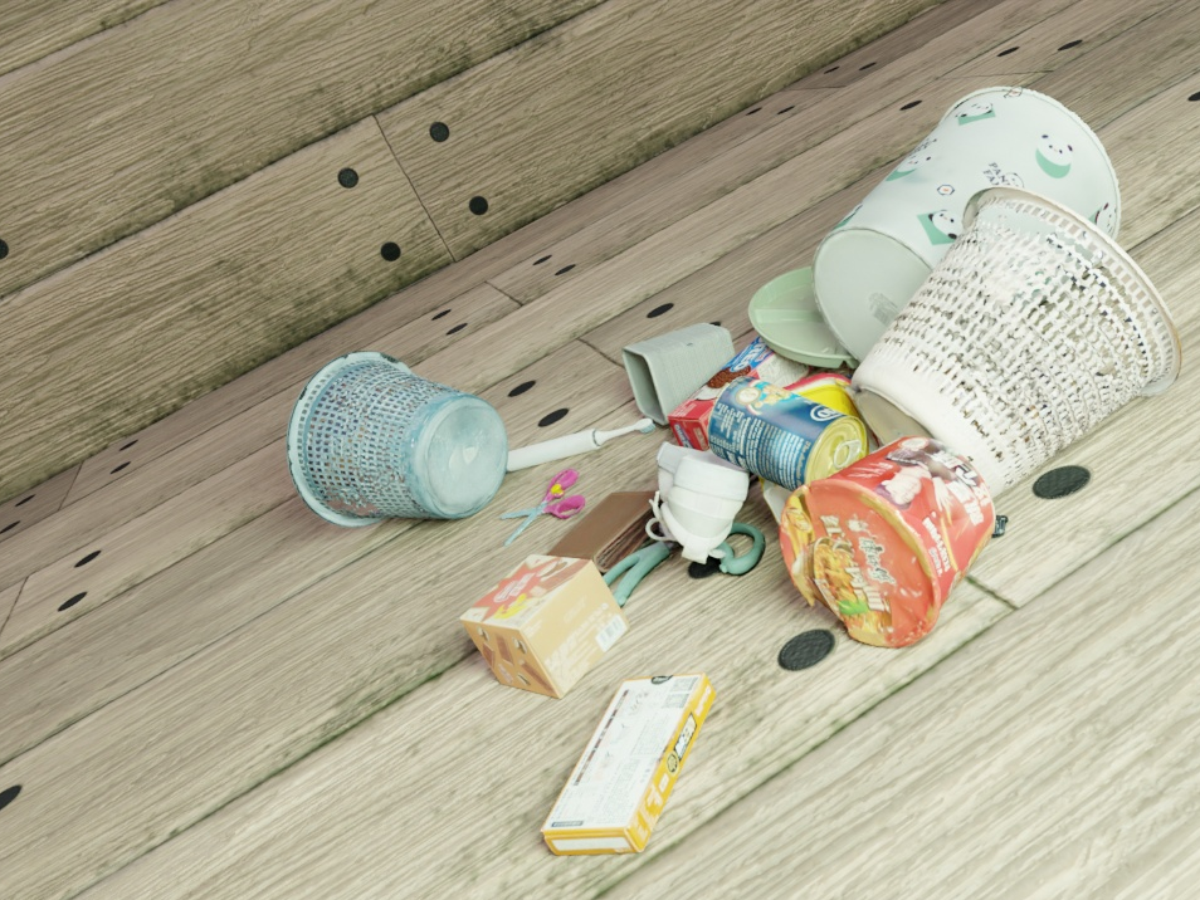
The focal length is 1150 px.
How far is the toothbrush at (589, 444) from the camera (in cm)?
142.5
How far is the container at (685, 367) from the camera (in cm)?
138.9
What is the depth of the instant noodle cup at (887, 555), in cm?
85.0
